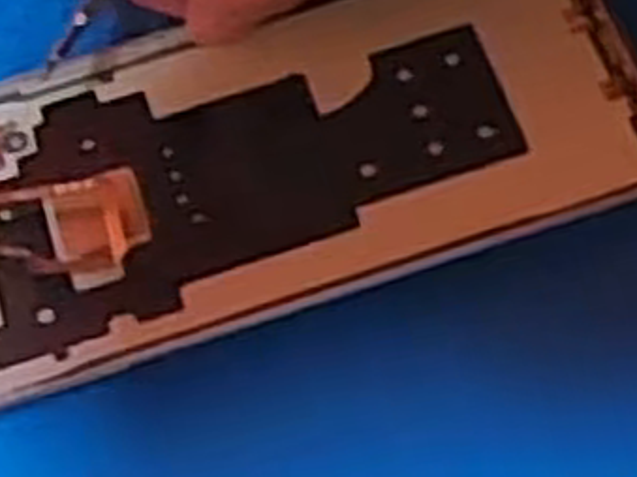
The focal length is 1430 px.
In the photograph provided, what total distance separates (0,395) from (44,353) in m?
0.01

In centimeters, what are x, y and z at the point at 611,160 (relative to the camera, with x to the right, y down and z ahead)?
(6.0, -1.6, 29.1)

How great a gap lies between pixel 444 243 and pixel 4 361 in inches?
3.50

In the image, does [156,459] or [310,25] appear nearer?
[156,459]

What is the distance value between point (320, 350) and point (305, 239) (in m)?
0.02

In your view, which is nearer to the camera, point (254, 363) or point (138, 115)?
point (254, 363)

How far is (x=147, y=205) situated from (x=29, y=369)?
4.2cm

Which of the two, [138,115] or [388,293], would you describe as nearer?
[388,293]

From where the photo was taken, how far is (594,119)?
0.971 ft

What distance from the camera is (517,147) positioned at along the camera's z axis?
0.966ft

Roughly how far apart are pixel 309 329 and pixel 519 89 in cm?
6.9

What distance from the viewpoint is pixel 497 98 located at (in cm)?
30.0

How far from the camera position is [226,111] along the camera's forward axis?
0.31 metres

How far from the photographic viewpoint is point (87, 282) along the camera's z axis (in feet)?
0.95

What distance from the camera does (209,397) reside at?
27.7 cm

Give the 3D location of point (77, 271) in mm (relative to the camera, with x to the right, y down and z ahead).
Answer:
(-48, 7, 290)

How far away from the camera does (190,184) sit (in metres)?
0.30

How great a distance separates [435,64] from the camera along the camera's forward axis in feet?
1.01

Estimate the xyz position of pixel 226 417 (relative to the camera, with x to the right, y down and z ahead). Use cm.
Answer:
(-1.8, 3.4, 27.6)

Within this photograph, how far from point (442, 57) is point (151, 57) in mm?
63

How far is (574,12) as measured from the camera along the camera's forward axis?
0.31 m
